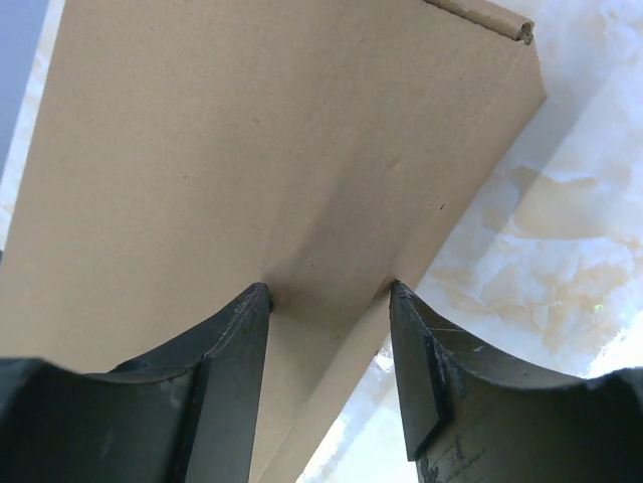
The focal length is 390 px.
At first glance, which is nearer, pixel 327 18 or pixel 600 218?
pixel 327 18

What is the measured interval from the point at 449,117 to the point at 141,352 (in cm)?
17.1

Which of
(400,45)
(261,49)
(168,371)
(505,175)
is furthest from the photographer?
(505,175)

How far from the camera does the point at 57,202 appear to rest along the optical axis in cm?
20.3

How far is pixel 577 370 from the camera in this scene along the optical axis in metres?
0.165

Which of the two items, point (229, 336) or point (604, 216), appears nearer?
point (229, 336)

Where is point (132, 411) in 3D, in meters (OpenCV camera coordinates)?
(-0.025, 0.022, 0.050)

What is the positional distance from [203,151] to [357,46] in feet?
0.238

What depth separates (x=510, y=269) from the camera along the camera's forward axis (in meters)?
0.170

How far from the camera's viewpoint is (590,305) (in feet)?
0.526

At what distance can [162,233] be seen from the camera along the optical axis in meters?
0.173

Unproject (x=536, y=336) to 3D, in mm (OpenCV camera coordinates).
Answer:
(91, 41, 169)

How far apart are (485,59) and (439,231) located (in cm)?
6.7

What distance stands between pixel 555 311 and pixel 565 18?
0.118 m

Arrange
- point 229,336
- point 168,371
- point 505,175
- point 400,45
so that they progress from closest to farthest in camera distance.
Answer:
point 168,371, point 229,336, point 400,45, point 505,175

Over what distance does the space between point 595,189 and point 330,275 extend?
11.2 centimetres

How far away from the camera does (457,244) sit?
7.00 inches

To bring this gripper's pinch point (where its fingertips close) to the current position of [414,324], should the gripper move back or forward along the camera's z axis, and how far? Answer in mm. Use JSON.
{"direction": "back", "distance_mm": 46}

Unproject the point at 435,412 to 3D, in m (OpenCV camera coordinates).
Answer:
(0.023, 0.035, 0.081)

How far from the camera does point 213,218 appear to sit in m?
0.159

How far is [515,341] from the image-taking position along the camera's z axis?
173 mm

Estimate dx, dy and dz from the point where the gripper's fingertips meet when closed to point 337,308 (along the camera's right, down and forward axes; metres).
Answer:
(0.003, 0.004, -0.010)

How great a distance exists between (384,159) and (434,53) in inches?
1.34

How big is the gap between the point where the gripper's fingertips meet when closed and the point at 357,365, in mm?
48

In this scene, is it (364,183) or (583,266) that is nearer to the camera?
(364,183)

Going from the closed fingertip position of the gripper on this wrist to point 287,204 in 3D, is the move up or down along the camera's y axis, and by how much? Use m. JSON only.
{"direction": "up", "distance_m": 0.033}

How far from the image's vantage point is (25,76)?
0.917ft
